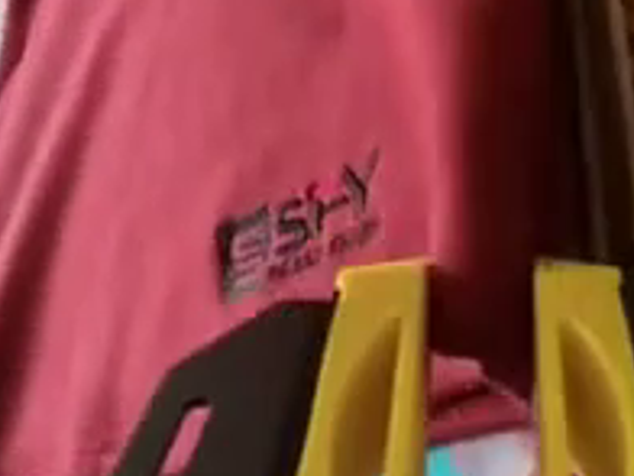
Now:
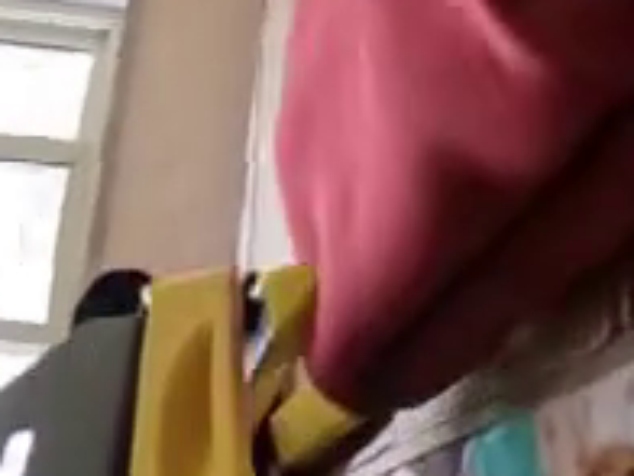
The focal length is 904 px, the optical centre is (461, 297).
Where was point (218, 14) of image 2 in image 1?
out of view
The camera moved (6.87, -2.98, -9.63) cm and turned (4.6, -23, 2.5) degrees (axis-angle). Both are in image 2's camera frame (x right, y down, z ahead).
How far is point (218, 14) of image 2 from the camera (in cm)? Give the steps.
Same point in image 1: out of view, so can't triangulate
Depth by eye ~ 202.8 cm
